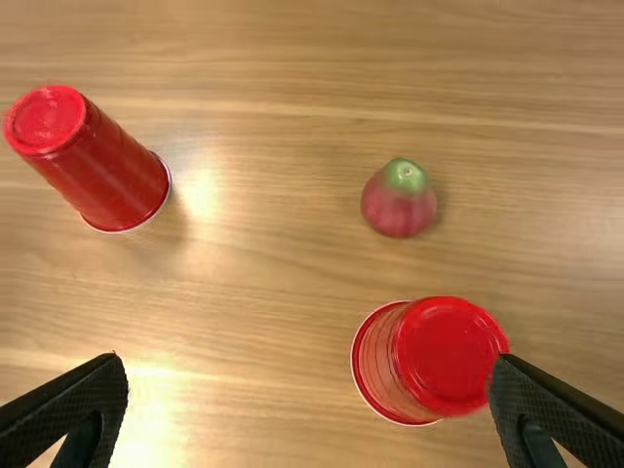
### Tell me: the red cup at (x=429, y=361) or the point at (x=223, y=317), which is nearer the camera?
The red cup at (x=429, y=361) is closer to the camera.

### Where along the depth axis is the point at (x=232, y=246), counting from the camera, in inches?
Estimated at 13.9 in.

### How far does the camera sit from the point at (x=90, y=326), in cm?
33.5 cm from the camera.

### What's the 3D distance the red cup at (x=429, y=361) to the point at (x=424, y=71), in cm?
33.0 cm or so.

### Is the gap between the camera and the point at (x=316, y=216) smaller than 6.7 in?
No

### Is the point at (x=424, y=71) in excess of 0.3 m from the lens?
Yes

